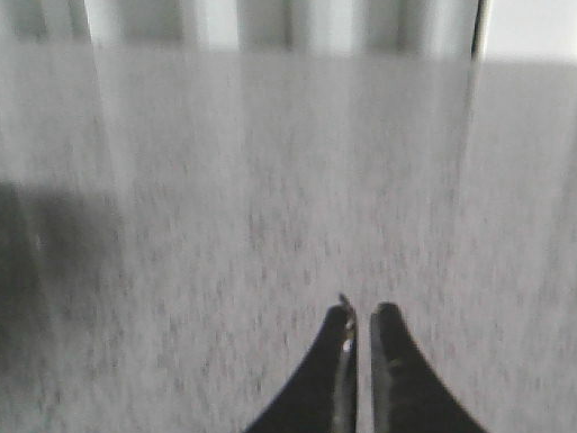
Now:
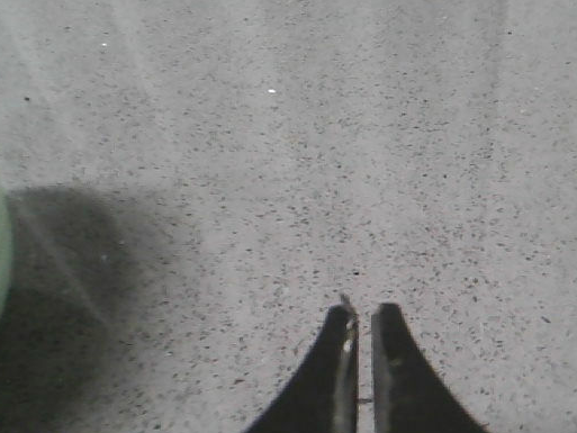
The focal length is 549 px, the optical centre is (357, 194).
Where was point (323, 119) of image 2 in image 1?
[290, 159]
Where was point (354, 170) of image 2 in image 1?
[316, 197]
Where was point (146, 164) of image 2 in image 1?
[103, 173]
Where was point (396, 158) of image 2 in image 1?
[359, 193]
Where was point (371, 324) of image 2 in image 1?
on the gripper
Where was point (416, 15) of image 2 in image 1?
[388, 98]
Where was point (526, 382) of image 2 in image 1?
[479, 382]
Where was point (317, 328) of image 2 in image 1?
[259, 319]
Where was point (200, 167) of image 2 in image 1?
[159, 181]
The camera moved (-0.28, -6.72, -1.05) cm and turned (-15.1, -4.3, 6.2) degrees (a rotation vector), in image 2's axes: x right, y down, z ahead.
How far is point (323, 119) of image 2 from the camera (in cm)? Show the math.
Match in image 1: (290, 159)
Lens distortion: small
Corrected for the turn = (290, 159) rotated by (15.1, 4.3, -6.2) degrees = (318, 14)
Parallax in y = 14 - 119 = -105 px
Pixels from centre = 14 - 194 = -180 px
Depth = (focal length * move down - pixels from centre * move ahead) / parallax = (549 * (-6.72) - (-180) * (-1.05)) / (-105) = (-3689.28 - 189) / (-105) = -3878.28 / (-105) = 36.9 cm
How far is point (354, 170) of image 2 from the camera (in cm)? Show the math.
Match in image 1: (316, 197)
Lens distortion: small
Corrected for the turn = (316, 197) rotated by (15.1, 4.3, -6.2) degrees = (349, 52)
Parallax in y = 52 - 170 = -118 px
Pixels from centre = 52 - 194 = -142 px
Depth = (focal length * move down - pixels from centre * move ahead) / parallax = (549 * (-6.72) - (-142) * (-1.05)) / (-118) = (-3689.28 - 149.1) / (-118) = -3838.38 / (-118) = 32.5 cm
